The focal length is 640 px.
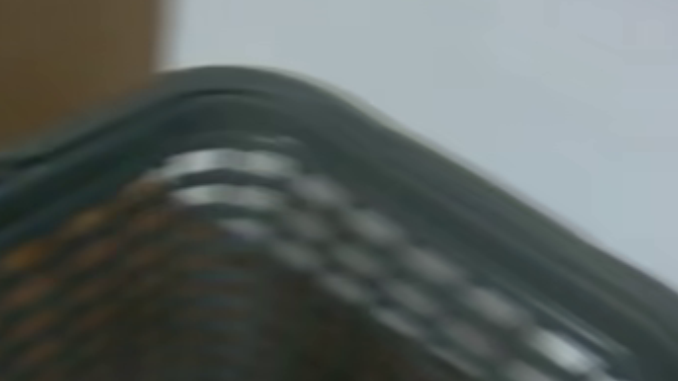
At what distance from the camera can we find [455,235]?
1.021ft

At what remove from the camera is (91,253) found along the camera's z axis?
304mm

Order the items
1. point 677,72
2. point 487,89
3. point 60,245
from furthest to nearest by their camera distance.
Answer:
point 487,89 → point 677,72 → point 60,245

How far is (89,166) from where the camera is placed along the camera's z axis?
0.277 m

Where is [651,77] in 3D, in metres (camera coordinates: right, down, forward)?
(0.186, -0.066, 0.425)

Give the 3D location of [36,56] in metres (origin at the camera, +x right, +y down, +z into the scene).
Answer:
(-0.222, -0.099, 0.456)

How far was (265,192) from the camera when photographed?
36.1 centimetres

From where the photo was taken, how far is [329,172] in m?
0.338

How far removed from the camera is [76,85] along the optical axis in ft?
1.665

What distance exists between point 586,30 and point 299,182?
21.2 cm

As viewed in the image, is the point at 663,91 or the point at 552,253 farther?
the point at 663,91

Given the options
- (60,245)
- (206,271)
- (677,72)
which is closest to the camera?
(60,245)

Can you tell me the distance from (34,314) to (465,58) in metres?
0.334

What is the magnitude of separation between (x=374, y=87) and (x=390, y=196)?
0.212 metres

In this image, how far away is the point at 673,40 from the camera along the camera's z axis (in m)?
0.412

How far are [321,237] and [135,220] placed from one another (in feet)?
0.334

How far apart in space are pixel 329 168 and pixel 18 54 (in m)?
0.260

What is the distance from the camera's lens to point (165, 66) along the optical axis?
1.990 feet

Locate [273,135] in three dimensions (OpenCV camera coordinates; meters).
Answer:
(-0.035, -0.029, 0.342)

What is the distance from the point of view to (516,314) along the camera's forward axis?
0.308 meters

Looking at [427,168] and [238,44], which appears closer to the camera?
[427,168]

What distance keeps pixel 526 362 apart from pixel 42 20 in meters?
0.388

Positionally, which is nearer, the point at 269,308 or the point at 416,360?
the point at 416,360
